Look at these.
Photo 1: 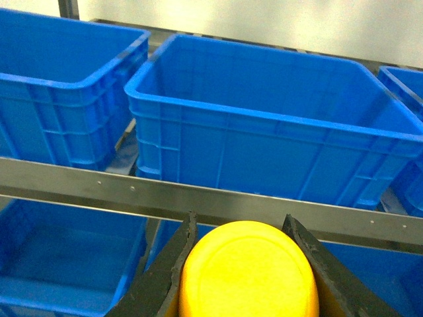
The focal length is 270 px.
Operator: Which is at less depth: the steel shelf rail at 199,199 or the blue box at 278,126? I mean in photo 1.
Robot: In the comparison between the steel shelf rail at 199,199 and the blue box at 278,126, the closer to the camera is the blue box.
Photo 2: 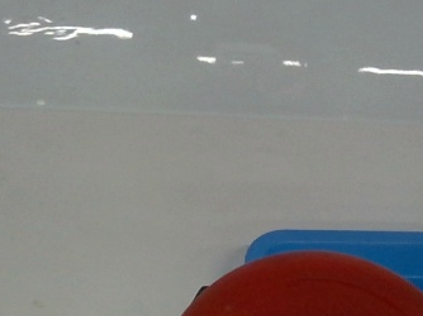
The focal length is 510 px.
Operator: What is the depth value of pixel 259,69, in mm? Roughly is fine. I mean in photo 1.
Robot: The estimated depth of pixel 259,69 from the camera is 578mm.
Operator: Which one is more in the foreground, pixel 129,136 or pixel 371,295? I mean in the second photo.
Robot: Of pixel 129,136 and pixel 371,295, the one in front from the camera's view is pixel 371,295.
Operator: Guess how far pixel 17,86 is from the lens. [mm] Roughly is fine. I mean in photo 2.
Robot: In camera coordinates, pixel 17,86 has a depth of 544mm.
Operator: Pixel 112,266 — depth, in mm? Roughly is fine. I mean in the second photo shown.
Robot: Relative to the camera, pixel 112,266 sits at a depth of 385mm.
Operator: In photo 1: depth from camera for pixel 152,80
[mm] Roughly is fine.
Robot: The estimated depth of pixel 152,80 from the camera is 444mm.
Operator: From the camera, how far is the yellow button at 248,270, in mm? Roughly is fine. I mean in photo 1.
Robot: Measured from the camera, the yellow button at 248,270 is 71mm away.
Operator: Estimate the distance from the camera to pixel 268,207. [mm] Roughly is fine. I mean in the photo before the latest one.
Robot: The scene depth at pixel 268,207 is 408mm.
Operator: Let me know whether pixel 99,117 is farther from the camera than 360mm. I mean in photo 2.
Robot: yep
